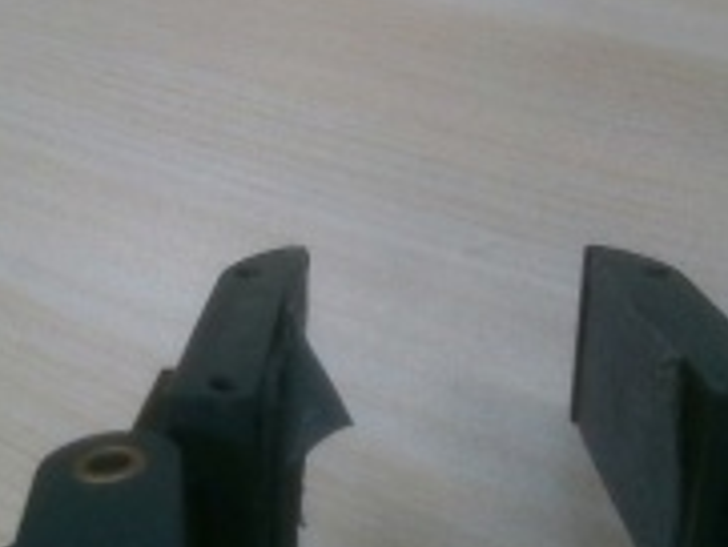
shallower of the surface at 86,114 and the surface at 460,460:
the surface at 460,460
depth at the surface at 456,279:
0.143 m
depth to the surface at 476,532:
0.125 m
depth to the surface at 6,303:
0.157 m
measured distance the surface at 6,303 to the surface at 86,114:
0.042 m
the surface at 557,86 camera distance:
0.156 m
